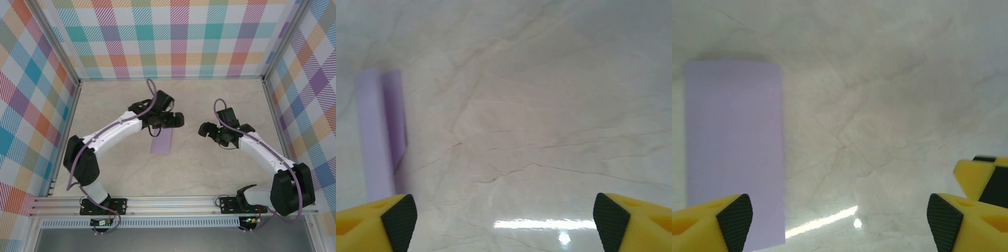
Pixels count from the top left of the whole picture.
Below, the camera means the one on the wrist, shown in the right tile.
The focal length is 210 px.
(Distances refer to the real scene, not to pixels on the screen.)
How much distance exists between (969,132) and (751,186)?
1.194 feet

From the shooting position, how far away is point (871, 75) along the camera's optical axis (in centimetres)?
29.1

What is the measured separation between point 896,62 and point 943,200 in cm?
26.1

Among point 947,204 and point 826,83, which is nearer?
point 947,204

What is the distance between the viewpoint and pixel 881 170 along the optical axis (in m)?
0.296

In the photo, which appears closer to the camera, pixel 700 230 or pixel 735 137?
pixel 700 230

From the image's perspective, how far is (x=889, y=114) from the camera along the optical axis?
30.2cm

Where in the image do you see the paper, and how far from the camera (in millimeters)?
(734,147), 225 millimeters

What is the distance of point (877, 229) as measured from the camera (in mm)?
293

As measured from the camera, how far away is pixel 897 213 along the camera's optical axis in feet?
1.004

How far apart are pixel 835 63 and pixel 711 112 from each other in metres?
0.156

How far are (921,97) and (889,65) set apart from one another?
74 mm

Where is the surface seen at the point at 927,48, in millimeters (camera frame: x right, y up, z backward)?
(146, 127, -329)

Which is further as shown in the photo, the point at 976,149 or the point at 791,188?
the point at 976,149

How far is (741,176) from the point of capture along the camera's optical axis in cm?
22.8

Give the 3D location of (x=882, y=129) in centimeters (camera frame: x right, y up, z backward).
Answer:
(6.6, -0.4, -29.7)

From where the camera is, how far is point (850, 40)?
27.8cm

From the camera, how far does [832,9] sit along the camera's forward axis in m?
0.268
